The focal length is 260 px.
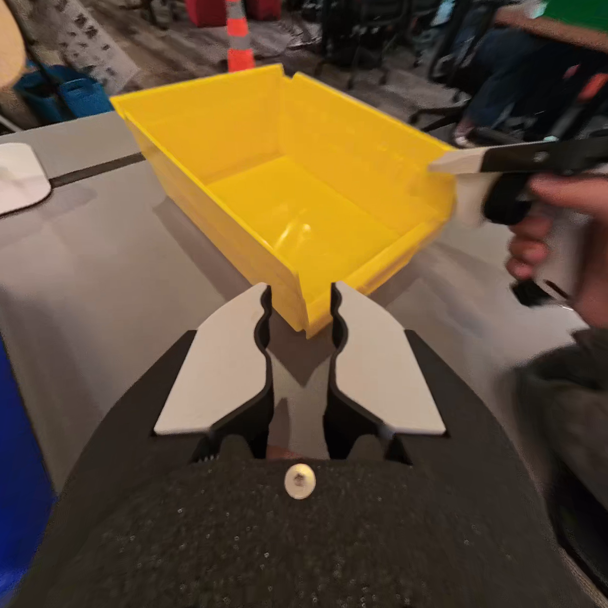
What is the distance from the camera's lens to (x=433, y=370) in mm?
77

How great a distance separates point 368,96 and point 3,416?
2.91 meters

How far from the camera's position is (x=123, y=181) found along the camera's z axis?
34.5cm

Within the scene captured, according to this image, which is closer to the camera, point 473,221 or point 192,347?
point 192,347

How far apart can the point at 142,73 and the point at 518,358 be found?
324.9cm

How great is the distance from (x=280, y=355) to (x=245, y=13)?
5.15m

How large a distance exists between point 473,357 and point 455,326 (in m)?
0.03

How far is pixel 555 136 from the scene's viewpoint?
1.87 m

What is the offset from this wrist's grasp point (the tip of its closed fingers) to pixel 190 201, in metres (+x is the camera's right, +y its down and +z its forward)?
(-0.105, -0.087, 0.097)

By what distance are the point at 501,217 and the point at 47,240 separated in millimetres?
444

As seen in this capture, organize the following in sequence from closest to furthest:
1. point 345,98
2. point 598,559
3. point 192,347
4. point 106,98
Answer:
point 192,347 → point 598,559 → point 345,98 → point 106,98

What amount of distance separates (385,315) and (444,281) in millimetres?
225

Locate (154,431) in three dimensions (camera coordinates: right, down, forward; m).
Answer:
(-0.036, 0.031, 0.061)

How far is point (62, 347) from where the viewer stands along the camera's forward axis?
0.22 m

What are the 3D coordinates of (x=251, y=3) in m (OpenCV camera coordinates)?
(-0.674, -3.873, 3.283)

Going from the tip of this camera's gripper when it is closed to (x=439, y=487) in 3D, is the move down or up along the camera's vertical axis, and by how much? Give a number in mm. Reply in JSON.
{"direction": "down", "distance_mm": 44}

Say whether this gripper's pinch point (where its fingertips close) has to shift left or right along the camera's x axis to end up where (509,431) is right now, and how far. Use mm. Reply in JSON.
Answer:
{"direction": "right", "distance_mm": 166}

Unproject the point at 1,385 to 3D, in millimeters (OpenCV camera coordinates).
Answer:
(-214, 58, 181)

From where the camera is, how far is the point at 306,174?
37.8cm

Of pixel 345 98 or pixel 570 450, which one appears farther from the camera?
pixel 345 98

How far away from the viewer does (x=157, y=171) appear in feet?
0.91

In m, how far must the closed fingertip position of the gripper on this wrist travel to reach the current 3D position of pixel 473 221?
0.17

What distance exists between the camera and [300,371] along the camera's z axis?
221mm

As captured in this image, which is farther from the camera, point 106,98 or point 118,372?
point 106,98

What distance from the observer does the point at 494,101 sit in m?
1.35

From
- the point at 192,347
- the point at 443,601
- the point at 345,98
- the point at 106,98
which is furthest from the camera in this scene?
the point at 106,98

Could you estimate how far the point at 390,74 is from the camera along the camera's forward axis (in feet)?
8.42
